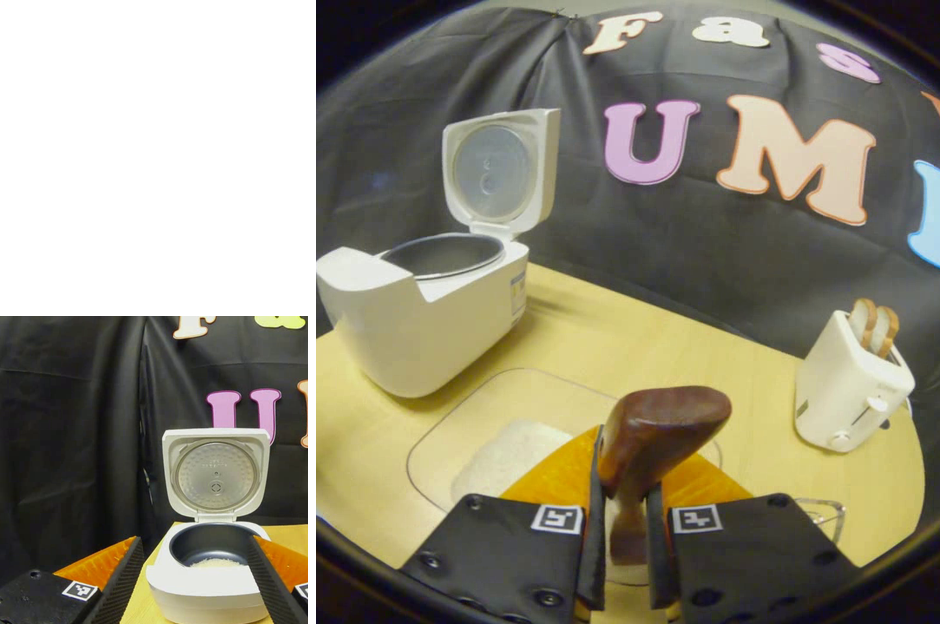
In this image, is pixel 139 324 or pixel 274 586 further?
pixel 139 324

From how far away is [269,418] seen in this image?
67.9 centimetres

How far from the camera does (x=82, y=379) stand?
60.0 cm

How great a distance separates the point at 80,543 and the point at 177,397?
754mm

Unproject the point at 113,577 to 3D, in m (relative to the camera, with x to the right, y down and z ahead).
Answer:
(-0.026, 0.069, 0.101)

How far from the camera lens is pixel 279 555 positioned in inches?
4.07

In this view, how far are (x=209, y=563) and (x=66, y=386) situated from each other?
690mm

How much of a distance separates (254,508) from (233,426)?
1.569ft

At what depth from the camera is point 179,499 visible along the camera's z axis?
1.595 ft

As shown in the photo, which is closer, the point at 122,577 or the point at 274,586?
the point at 274,586

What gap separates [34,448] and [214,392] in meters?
0.709

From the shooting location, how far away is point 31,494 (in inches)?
19.12

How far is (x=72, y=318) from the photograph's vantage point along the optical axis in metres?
0.479

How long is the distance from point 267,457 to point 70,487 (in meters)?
0.547

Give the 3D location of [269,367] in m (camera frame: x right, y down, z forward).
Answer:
(0.436, -0.454, 0.623)

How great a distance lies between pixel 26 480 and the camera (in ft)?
1.563

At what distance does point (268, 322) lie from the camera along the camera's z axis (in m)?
0.563

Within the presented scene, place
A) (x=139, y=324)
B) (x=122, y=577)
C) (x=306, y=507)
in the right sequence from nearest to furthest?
(x=122, y=577) → (x=306, y=507) → (x=139, y=324)

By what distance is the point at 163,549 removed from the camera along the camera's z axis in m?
0.392

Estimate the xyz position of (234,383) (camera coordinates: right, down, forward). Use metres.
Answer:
(0.315, -0.396, 0.724)

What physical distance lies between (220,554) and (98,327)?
0.947 m

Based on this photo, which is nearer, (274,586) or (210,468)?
(274,586)

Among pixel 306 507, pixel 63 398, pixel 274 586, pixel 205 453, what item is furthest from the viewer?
pixel 306 507
